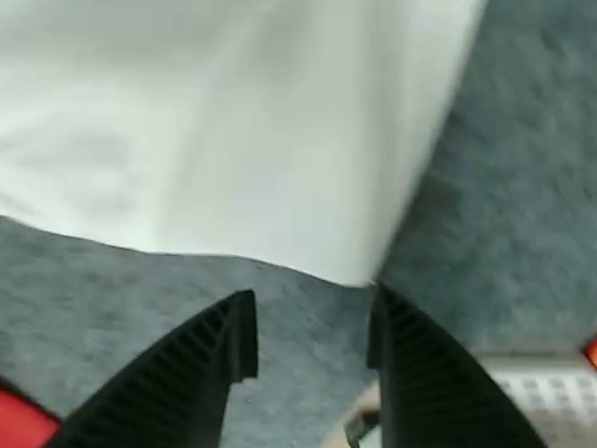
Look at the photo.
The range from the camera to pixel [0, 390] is 0.213 metres.
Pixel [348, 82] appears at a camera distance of 0.170 metres.
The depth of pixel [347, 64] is 0.167 metres.
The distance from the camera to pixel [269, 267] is 0.198 metres.
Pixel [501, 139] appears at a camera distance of 0.182 metres.
